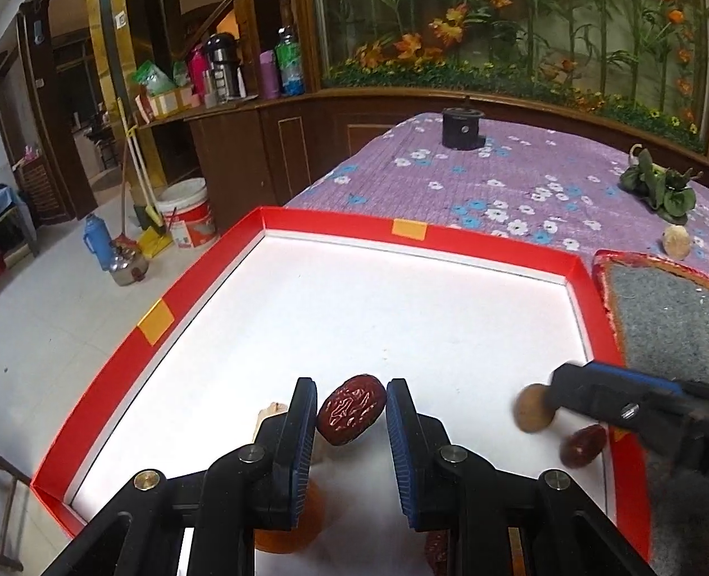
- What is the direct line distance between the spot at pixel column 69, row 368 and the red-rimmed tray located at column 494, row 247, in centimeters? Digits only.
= 173.9
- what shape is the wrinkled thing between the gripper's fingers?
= it's oval, like a small egg.
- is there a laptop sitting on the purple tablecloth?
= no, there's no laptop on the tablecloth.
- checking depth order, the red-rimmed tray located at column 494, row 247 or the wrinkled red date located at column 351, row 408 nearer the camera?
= wrinkled red date
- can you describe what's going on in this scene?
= a black gripper is holding a wrinkled dark red date over a white surface with a red border, with a few other small items around it. behind it is a table covered in a purple flowered cloth. further back there's a room with wooden furniture, a bucket on the floor and bottles on a ledge.
